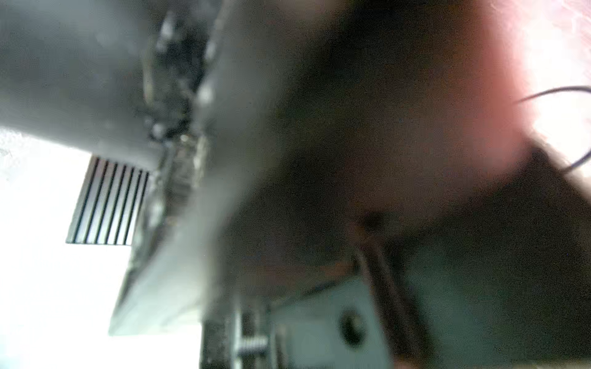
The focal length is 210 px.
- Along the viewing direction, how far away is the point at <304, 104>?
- about 27 millimetres
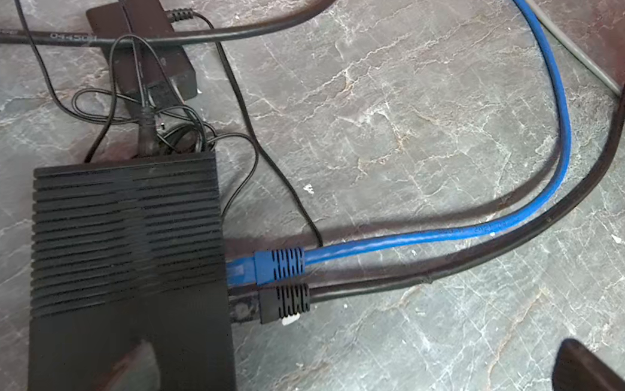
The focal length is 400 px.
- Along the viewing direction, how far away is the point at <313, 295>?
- about 207 millimetres
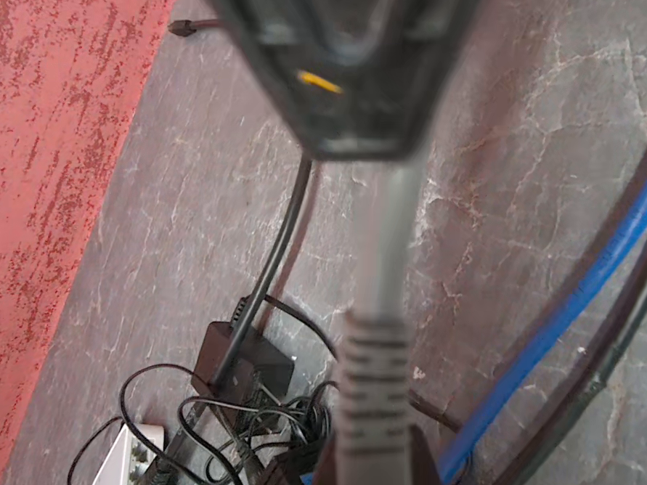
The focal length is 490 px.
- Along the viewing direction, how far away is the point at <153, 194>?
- about 437 millimetres
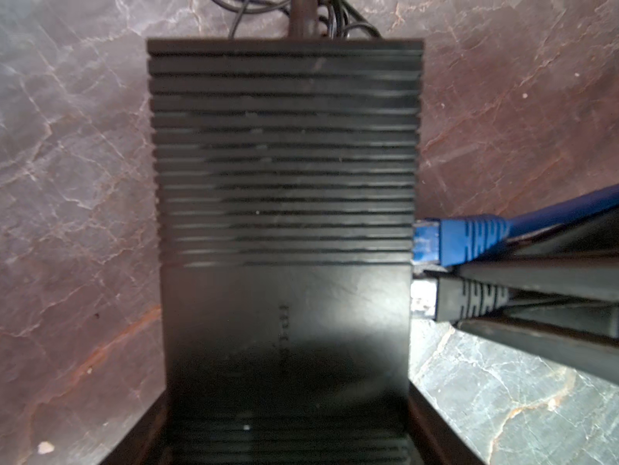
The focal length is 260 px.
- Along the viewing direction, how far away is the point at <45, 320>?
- about 114 millimetres
